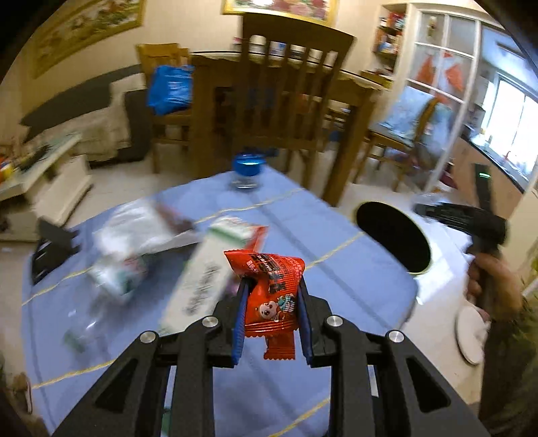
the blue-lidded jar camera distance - 37.9 cm.
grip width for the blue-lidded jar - 5.4 cm.
